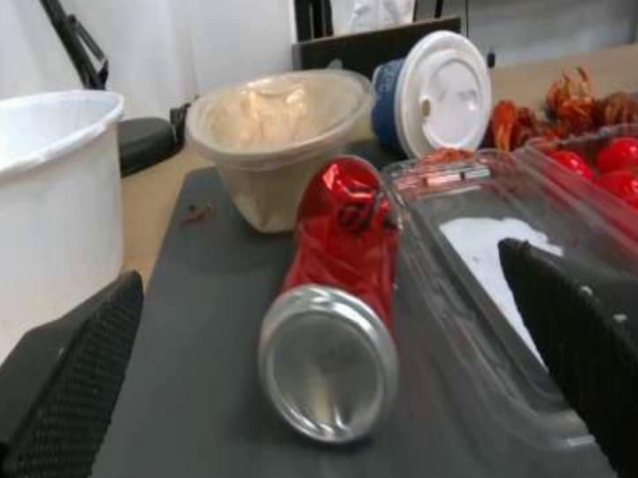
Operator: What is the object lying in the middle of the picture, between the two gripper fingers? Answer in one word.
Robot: Can
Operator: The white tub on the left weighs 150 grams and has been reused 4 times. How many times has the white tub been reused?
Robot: 4 times
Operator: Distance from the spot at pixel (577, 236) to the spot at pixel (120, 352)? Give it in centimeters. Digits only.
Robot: 25.1
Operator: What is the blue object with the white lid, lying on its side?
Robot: It is a disposable drink cup with a white plastic lid.
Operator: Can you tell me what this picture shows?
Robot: A gripper's black fingers frame a crushed red can on a dark surface, with a tipped-over lidded cup, a plastic bowl, a clear tray and a white tub around it.
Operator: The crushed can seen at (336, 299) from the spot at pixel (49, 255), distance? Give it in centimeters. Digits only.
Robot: 17.1
